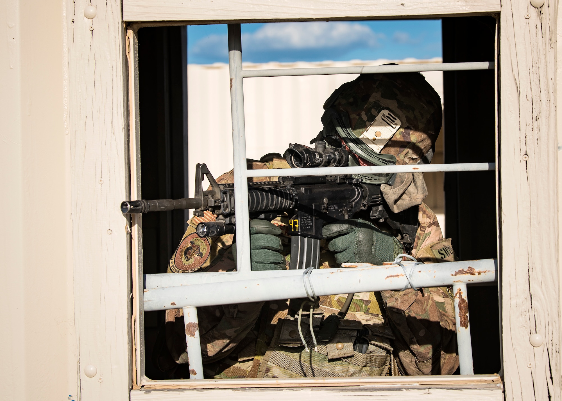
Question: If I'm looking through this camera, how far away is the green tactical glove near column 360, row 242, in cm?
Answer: around 126.8 cm

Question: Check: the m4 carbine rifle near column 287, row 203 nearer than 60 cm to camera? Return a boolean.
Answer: false

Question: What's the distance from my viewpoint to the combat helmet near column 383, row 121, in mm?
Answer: around 1348 mm

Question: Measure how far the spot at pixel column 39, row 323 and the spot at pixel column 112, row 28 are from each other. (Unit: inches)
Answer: around 17.9 in

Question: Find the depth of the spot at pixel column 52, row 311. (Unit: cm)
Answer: around 85.8 cm

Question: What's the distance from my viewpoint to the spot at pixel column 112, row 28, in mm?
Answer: around 855 mm

